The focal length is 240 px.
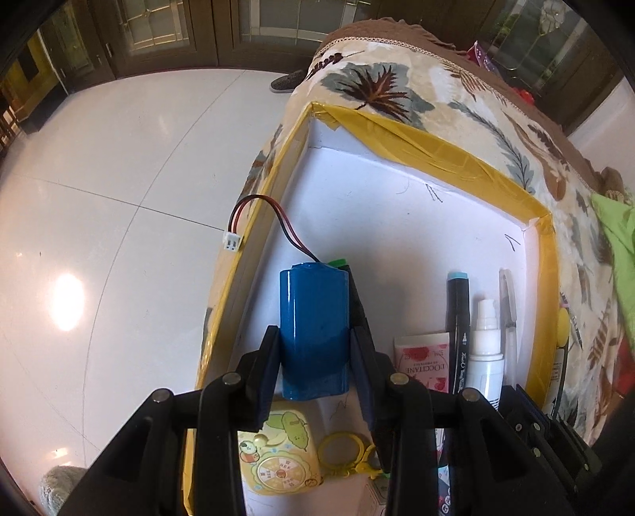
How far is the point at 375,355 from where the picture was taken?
9.1 cm

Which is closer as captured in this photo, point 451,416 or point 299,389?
point 451,416

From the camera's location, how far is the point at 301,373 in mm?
106

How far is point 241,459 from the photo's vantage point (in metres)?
0.100

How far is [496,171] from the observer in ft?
0.454

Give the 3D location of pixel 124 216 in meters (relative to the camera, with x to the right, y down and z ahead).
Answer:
(-0.586, -0.158, 0.571)

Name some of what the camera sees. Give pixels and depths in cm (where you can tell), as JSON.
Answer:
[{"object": "yellow key ring", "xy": [343, 451]}, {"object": "blue battery pack", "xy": [313, 317], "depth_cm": 11.1}, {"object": "white plug", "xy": [231, 241], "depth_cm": 10.9}]

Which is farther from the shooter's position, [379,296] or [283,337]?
[379,296]

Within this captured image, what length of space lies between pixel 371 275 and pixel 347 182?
6.8cm

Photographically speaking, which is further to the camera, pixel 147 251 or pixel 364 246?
pixel 147 251

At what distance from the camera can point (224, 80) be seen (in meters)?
0.771

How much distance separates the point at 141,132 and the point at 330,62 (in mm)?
843

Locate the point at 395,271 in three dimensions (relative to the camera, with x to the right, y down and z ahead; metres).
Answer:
(0.052, 0.003, 0.153)

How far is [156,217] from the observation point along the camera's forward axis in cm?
57.9

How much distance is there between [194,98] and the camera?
0.728 m

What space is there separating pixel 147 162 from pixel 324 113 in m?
0.790

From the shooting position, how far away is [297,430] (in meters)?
0.109

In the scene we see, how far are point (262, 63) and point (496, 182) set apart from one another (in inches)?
43.38
